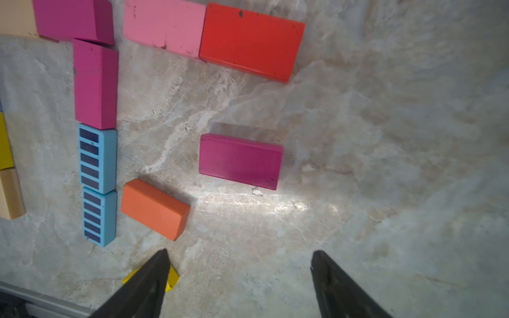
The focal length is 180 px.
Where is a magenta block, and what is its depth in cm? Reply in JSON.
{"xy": [96, 60], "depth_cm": 14.0}
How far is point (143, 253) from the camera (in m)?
0.198
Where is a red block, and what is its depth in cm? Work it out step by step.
Location: (251, 42)
Opposite edges: (203, 30), (297, 53)
Apparent size = sqrt((297 - 203)**2 + (53 - 30)**2) = 97 px
Real size ~ 6.2 cm
Depth = focal length * real size / apparent size = 180 * 6.2 / 97 = 11.5 cm
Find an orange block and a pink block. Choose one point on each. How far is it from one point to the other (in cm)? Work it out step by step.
Orange block: pixel (149, 206), depth ~ 15.9 cm
Pink block: pixel (241, 160), depth ~ 12.9 cm
Difference across the image ~ 9.1 cm
Depth difference = 15.9 - 12.9 = 3.0 cm
Total distance = sqrt(difference across the image**2 + depth difference**2) = sqrt(9.1**2 + 3.0**2) = 9.6 cm
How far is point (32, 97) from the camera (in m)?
0.184
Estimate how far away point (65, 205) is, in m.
0.210
